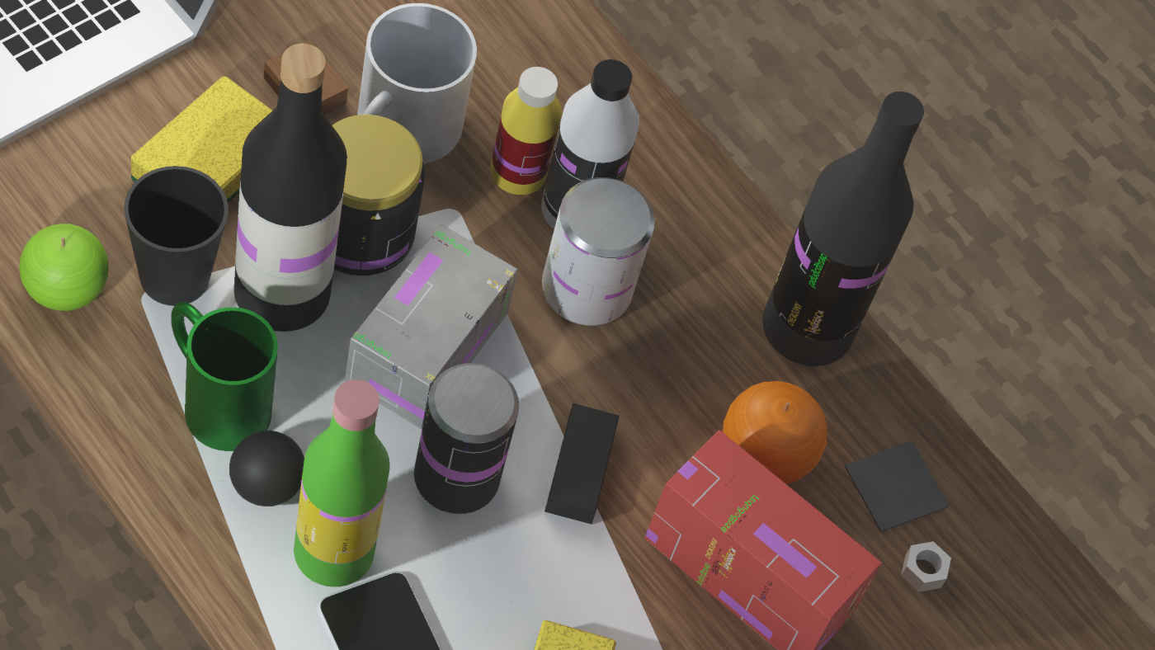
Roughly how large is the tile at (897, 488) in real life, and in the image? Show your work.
Real span: about 6.1 cm
Edges: (878, 453), (915, 519)
Span in pixels = sqrt((915 - 878)^2 + (519 - 453)^2) = 76 px
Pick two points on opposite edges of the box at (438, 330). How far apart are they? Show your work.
Real span: about 8.7 cm
Edges: (386, 292), (474, 357)
Span in pixels = sqrt((474 - 386)^2 + (357 - 292)^2) = 109 px
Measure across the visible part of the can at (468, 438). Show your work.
Real span: about 6.5 cm
Edges: (422, 427), (508, 449)
Span in pixels = sqrt((508 - 422)^2 + (449 - 427)^2) = 89 px
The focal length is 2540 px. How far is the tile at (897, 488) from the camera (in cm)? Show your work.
Distance from the camera = focal length * real span / span in pixels = 2540 * 6.1 / 76 = 203.9 cm
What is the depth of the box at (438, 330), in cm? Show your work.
Distance from the camera = focal length * real span / span in pixels = 2540 * 8.7 / 109 = 202.7 cm
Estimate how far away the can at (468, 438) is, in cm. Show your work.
Distance from the camera = focal length * real span / span in pixels = 2540 * 6.5 / 89 = 185.5 cm
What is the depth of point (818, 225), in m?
1.894
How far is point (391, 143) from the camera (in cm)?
195.5
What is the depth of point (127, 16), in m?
2.097
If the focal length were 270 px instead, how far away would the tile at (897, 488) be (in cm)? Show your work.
Distance from the camera = focal length * real span / span in pixels = 270 * 6.1 / 76 = 21.7 cm
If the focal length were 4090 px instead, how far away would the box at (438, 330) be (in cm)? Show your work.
Distance from the camera = focal length * real span / span in pixels = 4090 * 8.7 / 109 = 326.4 cm
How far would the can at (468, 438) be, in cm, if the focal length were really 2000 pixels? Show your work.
Distance from the camera = focal length * real span / span in pixels = 2000 * 6.5 / 89 = 146.1 cm
